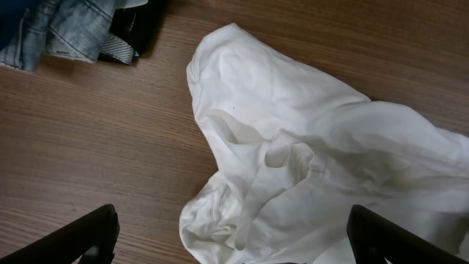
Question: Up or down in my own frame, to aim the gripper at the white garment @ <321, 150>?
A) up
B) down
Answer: B) down

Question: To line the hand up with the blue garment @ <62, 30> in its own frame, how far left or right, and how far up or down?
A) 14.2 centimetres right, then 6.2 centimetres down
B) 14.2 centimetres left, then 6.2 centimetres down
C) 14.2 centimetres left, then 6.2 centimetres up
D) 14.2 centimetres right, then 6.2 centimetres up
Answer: C) 14.2 centimetres left, then 6.2 centimetres up

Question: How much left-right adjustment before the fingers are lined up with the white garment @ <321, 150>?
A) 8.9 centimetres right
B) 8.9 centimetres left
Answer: A) 8.9 centimetres right

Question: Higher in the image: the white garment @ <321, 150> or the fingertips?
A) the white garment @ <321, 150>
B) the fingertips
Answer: A) the white garment @ <321, 150>

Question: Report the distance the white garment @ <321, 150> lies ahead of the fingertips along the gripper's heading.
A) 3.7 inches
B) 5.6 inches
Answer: B) 5.6 inches

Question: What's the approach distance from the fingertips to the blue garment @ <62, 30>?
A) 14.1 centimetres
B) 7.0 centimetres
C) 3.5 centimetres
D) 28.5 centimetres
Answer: A) 14.1 centimetres

